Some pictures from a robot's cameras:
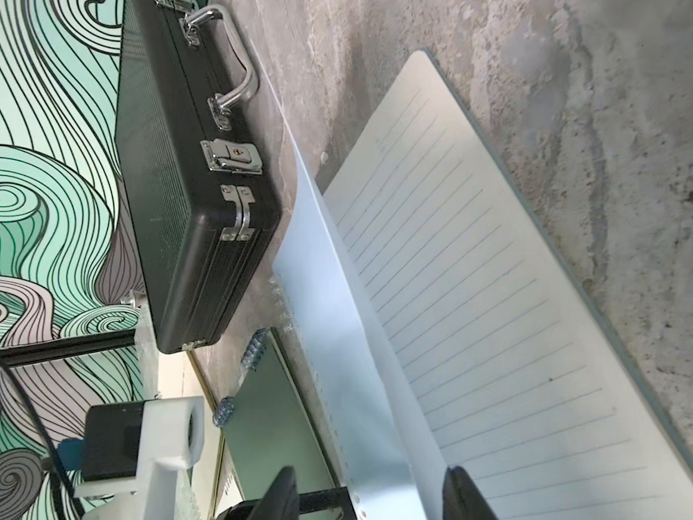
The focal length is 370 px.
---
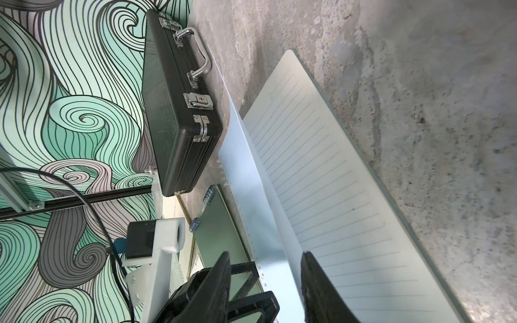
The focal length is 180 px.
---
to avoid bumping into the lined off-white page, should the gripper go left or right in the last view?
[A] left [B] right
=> A
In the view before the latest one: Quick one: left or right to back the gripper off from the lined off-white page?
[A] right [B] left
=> B
